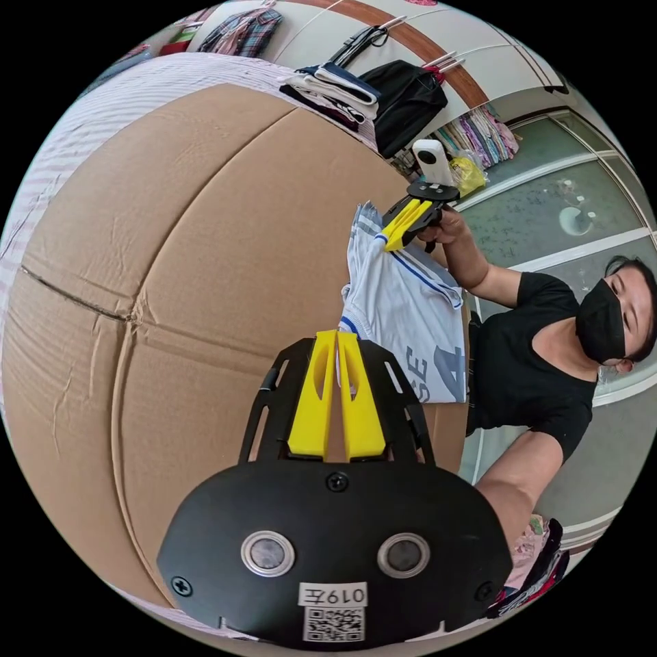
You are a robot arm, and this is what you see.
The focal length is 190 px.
Is the point at <479, 244> nearer the camera than the point at <463, 308>, or is it the reverse? Answer in JSON.
Answer: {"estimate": "point at <463, 308>"}
Is the point at <345, 307> or the point at <326, 161> the nearer one? Answer in JSON.
Answer: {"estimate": "point at <345, 307>"}
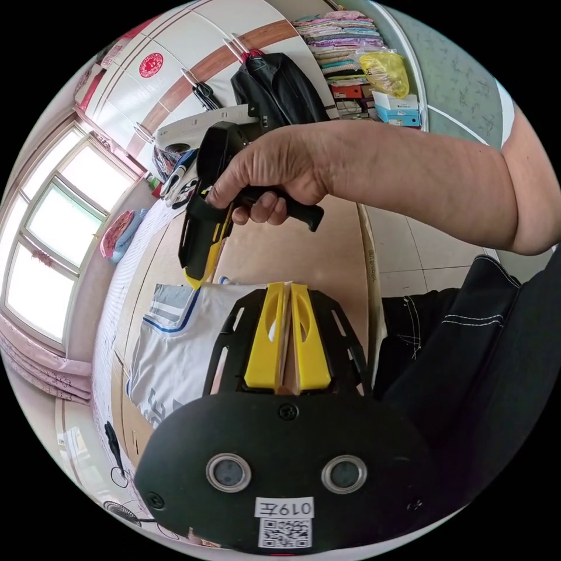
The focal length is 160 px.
Is the point at <406, 380> nearer the camera than the point at <157, 404>, or is it the reverse? Answer in JSON.
Answer: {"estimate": "point at <406, 380>"}
Is the point at <234, 387> or the point at <310, 263> the nearer one? Answer in JSON.
Answer: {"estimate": "point at <234, 387>"}
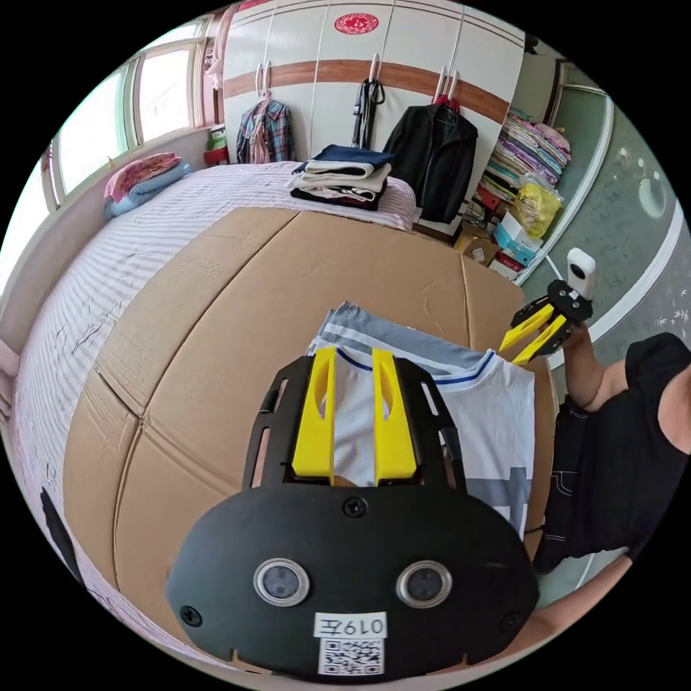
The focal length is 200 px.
Is the point at <374, 196> nearer the camera than the point at <457, 201>, or is it the reverse? Answer in JSON.
Answer: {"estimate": "point at <374, 196>"}
Is the point at <509, 406> or the point at <482, 463> the nearer one? Answer in JSON.
Answer: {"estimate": "point at <482, 463>"}
